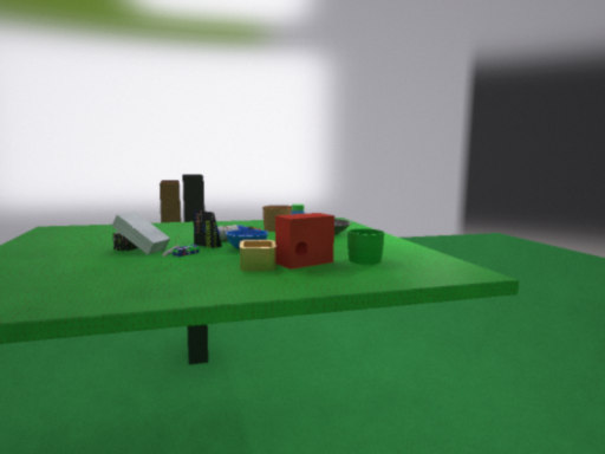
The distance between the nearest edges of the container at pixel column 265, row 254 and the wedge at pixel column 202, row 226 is 169 mm.
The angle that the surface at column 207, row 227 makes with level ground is 90°.
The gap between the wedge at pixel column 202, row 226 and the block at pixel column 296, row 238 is 224 mm.
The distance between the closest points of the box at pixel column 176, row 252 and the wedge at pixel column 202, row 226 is 60 mm.
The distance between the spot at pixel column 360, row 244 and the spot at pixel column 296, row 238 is 149 mm.
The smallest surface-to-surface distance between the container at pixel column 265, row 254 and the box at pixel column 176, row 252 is 148 mm.
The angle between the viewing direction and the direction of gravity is 81°.
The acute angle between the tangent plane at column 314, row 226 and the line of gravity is 0°.
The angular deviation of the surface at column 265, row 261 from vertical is 0°.
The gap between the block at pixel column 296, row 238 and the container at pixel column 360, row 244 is 35 mm.
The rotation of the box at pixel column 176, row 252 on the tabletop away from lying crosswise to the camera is 54°.
